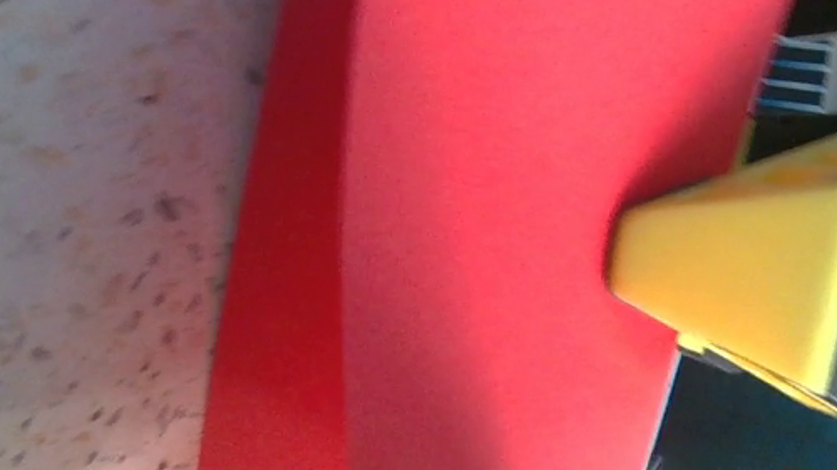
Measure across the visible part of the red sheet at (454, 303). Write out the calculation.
True size ≈ 8.3 cm
Endpoints: (235, 260), (672, 346)
Apparent size = √((672 − 235)² + (346 − 260)²) = 445 px
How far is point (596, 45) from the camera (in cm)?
10.0
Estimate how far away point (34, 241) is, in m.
0.085
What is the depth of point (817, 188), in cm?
9.8
